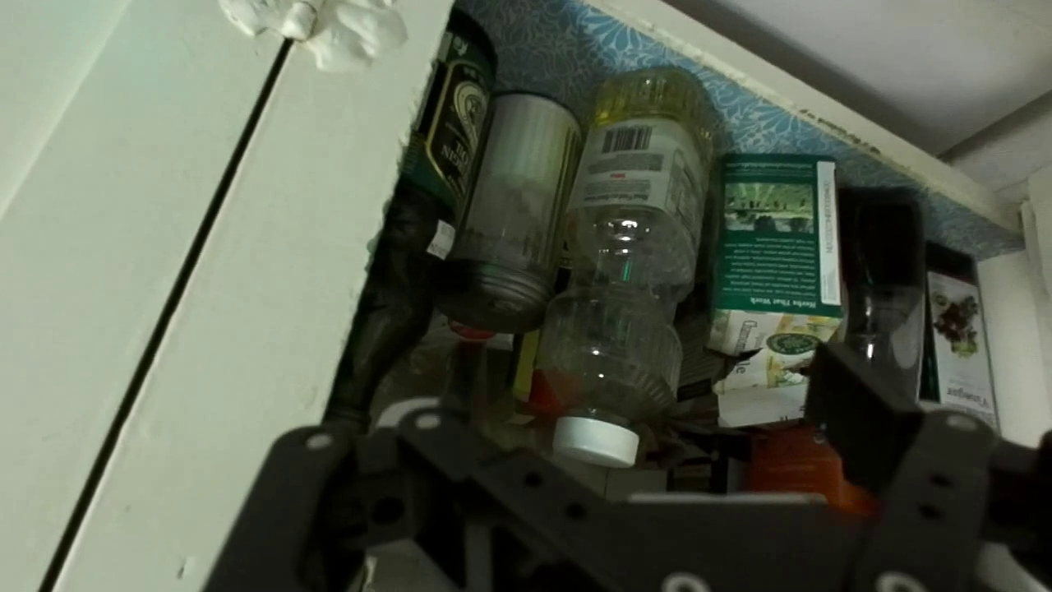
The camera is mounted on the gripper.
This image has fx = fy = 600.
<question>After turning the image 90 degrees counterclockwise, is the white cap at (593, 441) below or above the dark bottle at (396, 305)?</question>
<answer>above</answer>
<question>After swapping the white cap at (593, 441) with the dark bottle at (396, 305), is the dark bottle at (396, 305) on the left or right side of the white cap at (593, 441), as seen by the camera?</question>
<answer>right</answer>
